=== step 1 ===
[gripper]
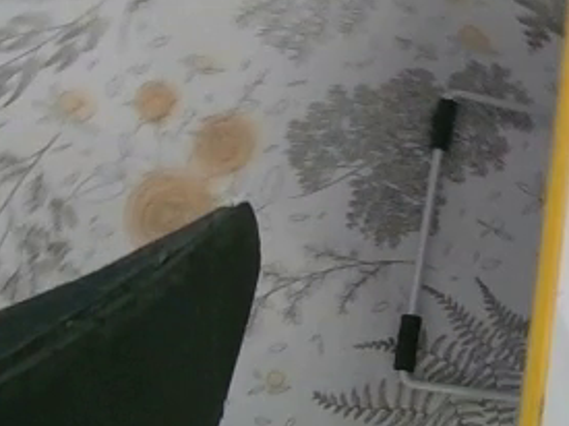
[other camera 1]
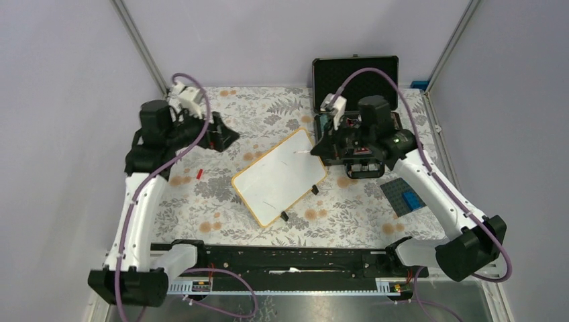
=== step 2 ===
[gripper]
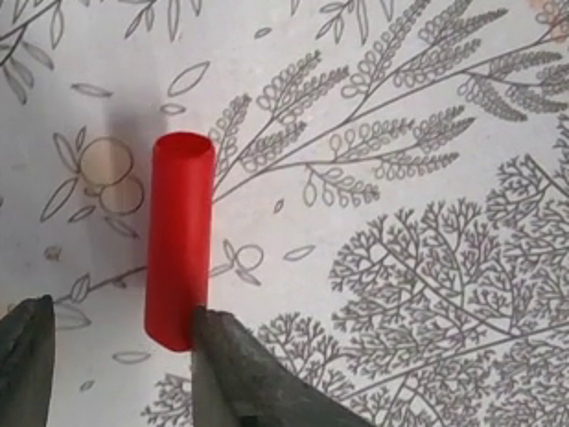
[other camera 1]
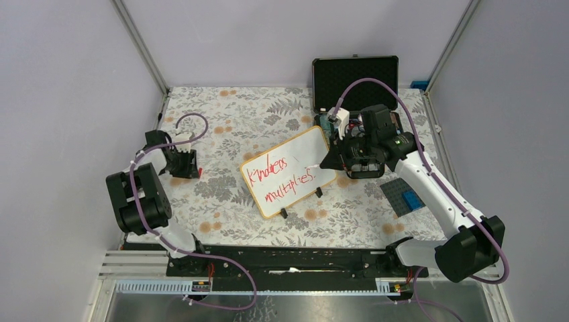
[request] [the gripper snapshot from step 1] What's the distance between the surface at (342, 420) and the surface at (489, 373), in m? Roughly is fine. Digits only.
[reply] 0.07
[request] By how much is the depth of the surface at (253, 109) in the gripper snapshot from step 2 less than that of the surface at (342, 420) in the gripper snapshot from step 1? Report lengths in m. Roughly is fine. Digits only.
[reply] 0.28
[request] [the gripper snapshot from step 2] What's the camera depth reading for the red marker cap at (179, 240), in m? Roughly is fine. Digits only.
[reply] 0.14
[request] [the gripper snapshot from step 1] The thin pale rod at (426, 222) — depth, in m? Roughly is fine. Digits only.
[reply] 0.45
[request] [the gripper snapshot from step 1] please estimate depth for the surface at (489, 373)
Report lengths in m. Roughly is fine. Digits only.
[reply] 0.44
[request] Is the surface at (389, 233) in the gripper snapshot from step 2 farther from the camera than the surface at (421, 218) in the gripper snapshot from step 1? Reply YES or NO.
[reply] NO.
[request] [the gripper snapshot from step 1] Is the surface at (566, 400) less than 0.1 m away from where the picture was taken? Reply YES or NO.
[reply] NO.
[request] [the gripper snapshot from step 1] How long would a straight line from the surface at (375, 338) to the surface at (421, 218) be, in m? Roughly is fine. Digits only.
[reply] 0.06
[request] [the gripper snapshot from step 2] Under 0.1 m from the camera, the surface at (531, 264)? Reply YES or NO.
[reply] NO.
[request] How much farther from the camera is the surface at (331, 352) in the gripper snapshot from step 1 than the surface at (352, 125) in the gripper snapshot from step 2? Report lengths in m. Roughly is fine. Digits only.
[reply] 0.28
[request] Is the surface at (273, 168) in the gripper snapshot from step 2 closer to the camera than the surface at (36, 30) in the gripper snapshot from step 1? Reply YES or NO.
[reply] YES.
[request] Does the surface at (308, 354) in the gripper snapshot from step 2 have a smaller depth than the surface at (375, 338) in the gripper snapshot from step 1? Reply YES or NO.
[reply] YES.
